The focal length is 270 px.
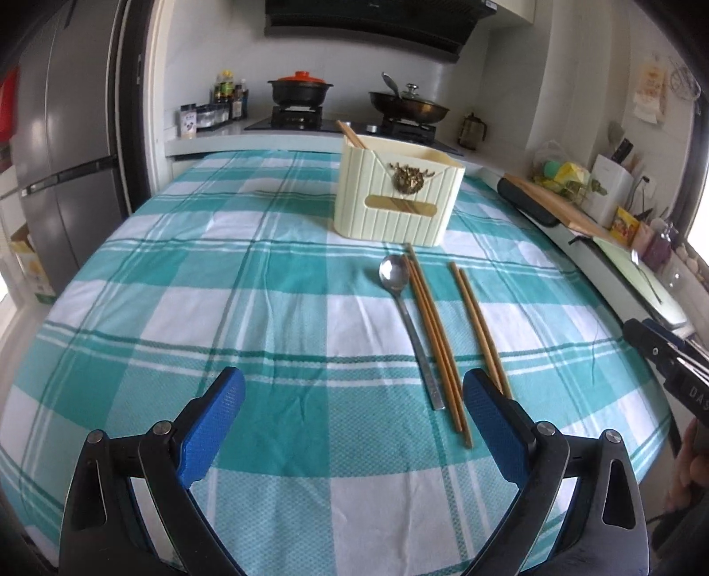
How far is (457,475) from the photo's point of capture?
0.147 metres

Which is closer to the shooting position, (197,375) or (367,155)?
(197,375)

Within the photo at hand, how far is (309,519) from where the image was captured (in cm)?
11.8

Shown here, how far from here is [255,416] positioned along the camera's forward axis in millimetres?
166

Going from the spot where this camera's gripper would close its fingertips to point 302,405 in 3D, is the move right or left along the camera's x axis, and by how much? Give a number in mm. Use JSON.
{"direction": "left", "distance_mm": 35}

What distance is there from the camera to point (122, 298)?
221 mm

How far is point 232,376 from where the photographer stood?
0.100 m

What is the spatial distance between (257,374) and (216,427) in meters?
0.116

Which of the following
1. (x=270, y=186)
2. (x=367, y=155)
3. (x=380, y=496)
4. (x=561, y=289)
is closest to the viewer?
(x=380, y=496)

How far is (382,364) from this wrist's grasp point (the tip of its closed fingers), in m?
0.092

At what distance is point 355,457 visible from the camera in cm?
15.5

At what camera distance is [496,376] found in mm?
214

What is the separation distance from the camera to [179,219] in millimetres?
351

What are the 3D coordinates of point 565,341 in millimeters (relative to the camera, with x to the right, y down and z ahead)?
(268, 61, 264)

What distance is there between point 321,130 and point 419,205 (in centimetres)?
60.1

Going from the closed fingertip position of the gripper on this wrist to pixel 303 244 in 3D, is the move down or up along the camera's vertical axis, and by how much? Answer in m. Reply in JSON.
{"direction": "up", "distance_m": 0.096}

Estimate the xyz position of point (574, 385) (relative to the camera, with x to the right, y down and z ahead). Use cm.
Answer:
(24.4, 10.1, 21.5)

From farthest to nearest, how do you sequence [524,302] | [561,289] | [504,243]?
[504,243] > [561,289] > [524,302]

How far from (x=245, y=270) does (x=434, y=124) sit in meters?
1.296

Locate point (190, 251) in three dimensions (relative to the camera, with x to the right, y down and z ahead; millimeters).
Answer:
(-202, -53, 297)

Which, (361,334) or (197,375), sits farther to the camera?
(361,334)

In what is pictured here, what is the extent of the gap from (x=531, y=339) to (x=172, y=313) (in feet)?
1.254

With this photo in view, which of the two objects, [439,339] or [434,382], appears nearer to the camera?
[434,382]

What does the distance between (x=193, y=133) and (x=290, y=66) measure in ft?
2.037

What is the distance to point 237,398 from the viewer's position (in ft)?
0.337

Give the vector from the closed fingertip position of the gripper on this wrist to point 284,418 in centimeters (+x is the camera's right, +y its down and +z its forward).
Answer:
(-4.6, 5.1, 4.0)

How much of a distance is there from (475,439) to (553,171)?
968 millimetres
